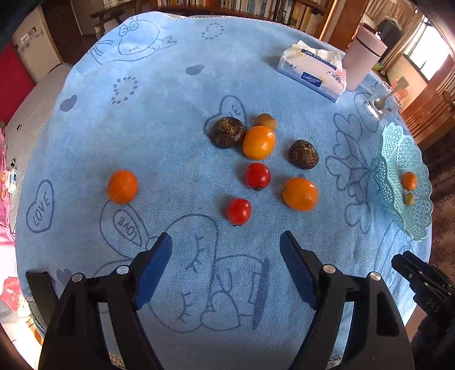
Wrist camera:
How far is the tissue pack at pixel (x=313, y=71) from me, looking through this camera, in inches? Roughly 8.8 inches
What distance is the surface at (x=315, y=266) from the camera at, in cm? Roughly 7.3 centimetres
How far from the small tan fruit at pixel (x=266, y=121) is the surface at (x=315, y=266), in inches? Roughly 7.0 inches
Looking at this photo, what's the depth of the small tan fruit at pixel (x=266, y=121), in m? Roughly 0.203 metres
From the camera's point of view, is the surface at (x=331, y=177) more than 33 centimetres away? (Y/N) N
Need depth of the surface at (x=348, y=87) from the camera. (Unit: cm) Roughly 27.3 centimetres
